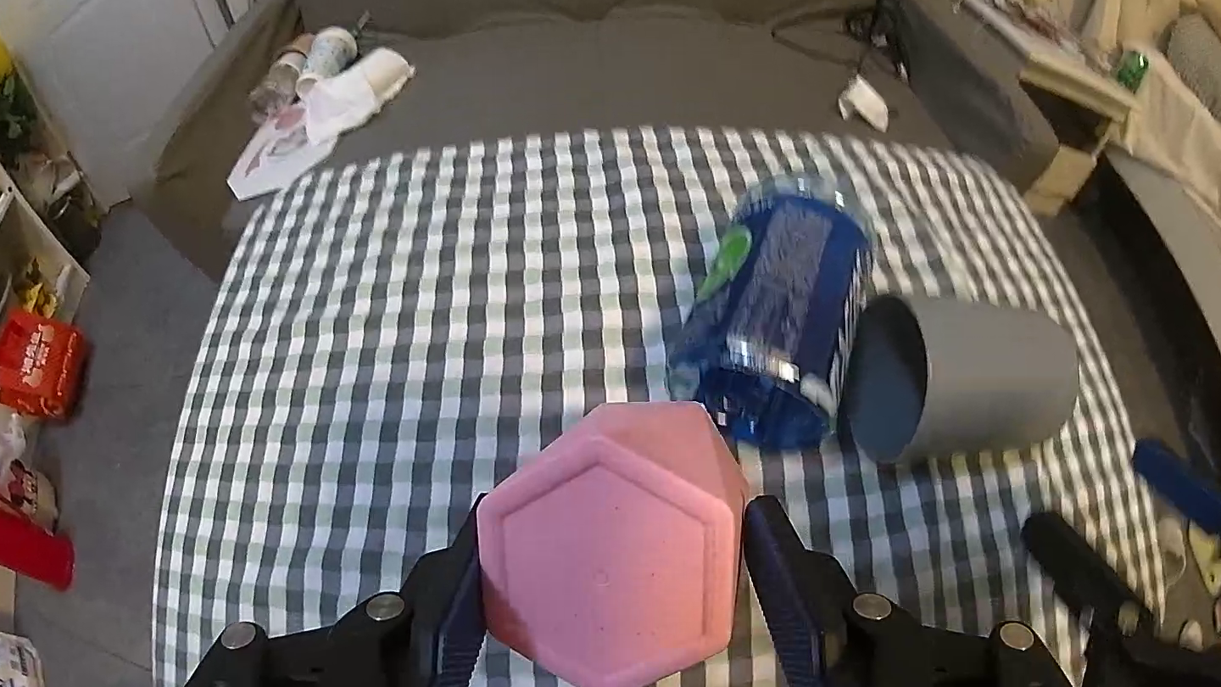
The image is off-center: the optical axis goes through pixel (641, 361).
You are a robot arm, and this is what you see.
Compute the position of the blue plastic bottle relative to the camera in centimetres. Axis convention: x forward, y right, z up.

(16.6, 4.4, 0.8)

